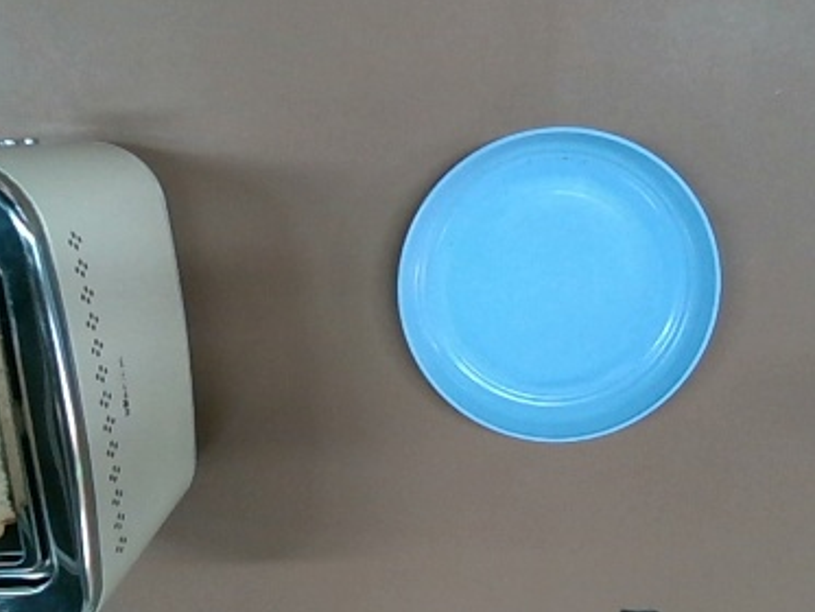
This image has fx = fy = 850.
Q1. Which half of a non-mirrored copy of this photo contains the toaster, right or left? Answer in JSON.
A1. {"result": "left"}

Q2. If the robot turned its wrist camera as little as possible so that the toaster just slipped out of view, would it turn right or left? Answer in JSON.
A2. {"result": "right"}

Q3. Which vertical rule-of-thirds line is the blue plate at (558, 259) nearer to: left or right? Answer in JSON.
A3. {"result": "right"}

